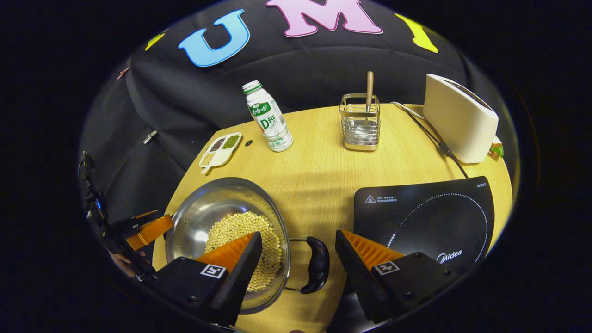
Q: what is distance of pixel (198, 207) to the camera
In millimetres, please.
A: About 251 millimetres.
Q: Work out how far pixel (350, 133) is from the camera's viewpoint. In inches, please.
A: About 10.8 inches.
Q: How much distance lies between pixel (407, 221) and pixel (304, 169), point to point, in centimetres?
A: About 22.6 centimetres.
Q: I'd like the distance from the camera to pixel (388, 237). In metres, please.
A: About 0.132 metres.
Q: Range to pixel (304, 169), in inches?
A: About 12.3 inches.
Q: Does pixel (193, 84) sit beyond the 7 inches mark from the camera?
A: Yes.
